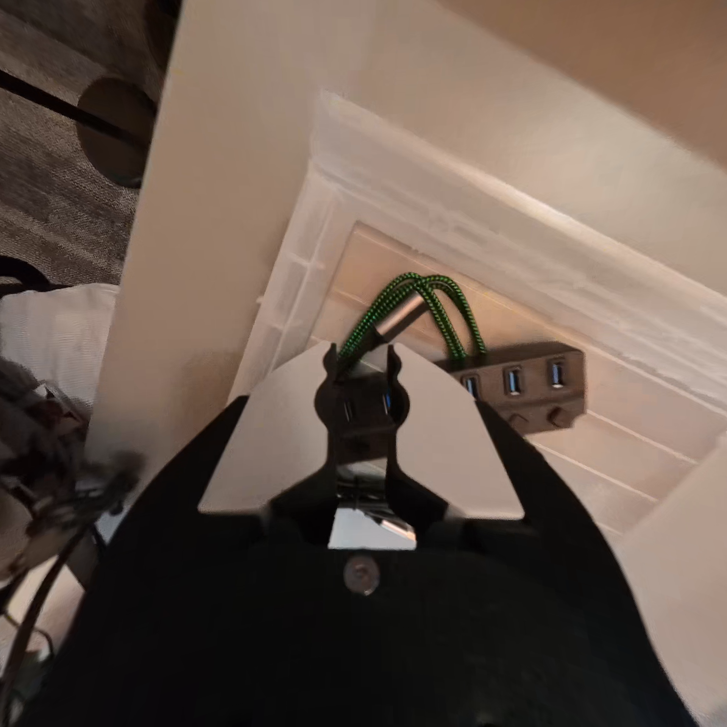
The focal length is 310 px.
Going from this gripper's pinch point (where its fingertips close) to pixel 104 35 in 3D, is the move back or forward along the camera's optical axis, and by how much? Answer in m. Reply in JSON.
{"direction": "forward", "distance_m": 0.614}

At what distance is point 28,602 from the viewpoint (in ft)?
0.535

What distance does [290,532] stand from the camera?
2.33 inches

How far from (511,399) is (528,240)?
8.1 cm

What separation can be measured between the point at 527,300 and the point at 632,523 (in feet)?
0.600

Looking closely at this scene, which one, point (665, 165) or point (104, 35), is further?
point (104, 35)

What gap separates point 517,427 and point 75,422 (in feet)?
1.472

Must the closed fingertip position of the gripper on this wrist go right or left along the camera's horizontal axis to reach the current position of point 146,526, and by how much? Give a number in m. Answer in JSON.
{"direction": "left", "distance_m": 0.043}

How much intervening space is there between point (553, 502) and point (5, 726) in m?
0.225

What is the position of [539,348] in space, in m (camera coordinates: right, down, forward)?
(0.099, -0.009, 0.172)

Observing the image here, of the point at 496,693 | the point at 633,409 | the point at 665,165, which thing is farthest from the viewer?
the point at 633,409

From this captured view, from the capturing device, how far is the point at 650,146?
15.1 centimetres

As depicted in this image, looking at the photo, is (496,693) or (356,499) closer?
(496,693)

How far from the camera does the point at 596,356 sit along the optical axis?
0.182 metres

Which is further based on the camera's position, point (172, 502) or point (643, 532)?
point (643, 532)

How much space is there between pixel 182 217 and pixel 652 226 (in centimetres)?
26.1

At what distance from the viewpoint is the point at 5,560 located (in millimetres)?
157

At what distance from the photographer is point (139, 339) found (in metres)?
0.209

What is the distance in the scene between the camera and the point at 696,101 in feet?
0.473

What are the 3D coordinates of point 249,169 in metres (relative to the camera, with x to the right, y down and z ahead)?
(-0.064, -0.109, 0.171)

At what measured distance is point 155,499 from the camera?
2.57 inches

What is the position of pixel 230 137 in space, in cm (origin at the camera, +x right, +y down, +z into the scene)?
(-7.3, -12.4, 16.7)

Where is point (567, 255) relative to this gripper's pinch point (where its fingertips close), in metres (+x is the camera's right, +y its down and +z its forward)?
(0.089, -0.040, -0.013)

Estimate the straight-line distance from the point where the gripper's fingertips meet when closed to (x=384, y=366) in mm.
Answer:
54

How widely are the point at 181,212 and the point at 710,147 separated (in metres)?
0.280

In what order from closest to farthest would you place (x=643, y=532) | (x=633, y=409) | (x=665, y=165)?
(x=665, y=165) → (x=633, y=409) → (x=643, y=532)

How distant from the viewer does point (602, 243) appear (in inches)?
4.58
